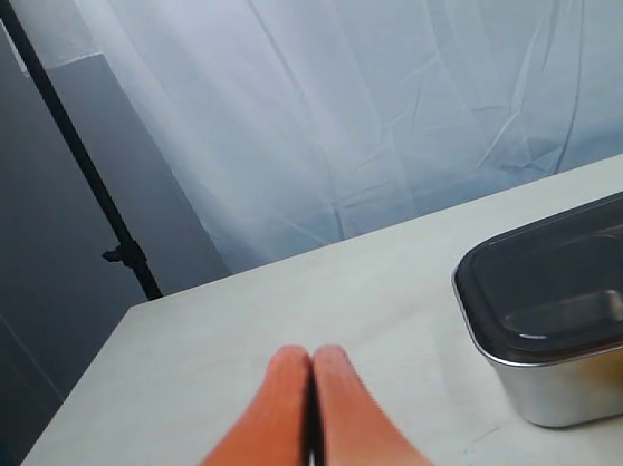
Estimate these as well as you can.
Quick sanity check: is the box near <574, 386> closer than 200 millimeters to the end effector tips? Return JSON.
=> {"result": false}
